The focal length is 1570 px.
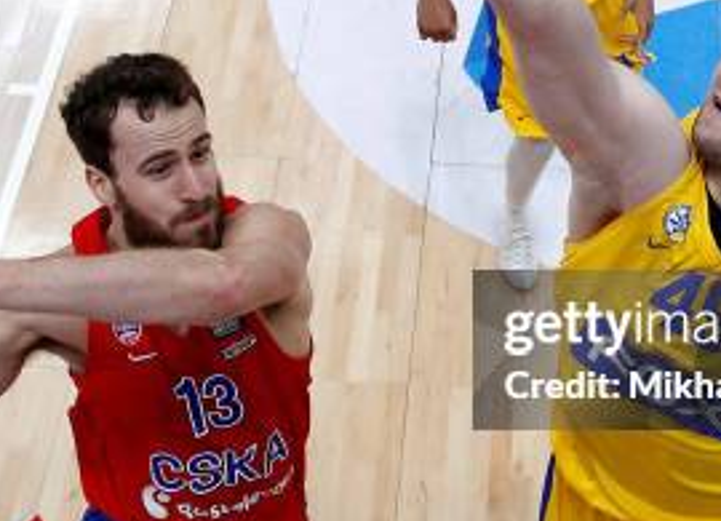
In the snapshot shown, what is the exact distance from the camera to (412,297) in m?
5.02

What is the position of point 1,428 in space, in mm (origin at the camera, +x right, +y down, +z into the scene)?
(-1071, 500, 4699)

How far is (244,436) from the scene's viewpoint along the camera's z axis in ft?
10.4

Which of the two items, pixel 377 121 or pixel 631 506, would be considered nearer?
pixel 631 506

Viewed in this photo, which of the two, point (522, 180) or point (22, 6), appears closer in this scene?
point (522, 180)

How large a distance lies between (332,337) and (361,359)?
12cm

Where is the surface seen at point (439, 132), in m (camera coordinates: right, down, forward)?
(0.28, -0.45, 5.53)

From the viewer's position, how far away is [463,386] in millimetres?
4815

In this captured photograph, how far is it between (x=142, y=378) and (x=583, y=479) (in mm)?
928

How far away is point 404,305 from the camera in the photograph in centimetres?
499

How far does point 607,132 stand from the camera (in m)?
2.59

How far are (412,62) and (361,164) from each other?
56 centimetres

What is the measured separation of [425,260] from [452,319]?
25 centimetres

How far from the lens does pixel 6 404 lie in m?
4.75

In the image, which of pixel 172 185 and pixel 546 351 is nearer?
pixel 172 185

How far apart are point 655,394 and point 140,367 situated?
0.99m

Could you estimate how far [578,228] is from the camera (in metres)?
2.90

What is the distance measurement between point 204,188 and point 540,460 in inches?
78.0

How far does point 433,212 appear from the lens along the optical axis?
5262mm

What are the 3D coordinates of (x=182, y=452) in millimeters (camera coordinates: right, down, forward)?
(-356, 383, 3166)

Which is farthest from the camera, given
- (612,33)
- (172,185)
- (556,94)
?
(612,33)

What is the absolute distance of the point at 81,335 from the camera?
3045mm

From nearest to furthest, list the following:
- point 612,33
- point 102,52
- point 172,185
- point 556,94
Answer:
point 556,94 < point 172,185 < point 612,33 < point 102,52
